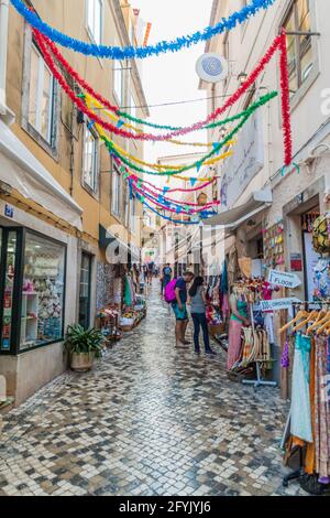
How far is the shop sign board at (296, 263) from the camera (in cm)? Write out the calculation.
Edge pixels: (296, 253), (296, 271)
Real span ≈ 29.0 cm
Span in pixels = 271 - 253 = 18 px
Focal length ≈ 330 px
Distance = focal length × real span / span in pixels = 330 × 29.0 / 18 = 531.7 cm
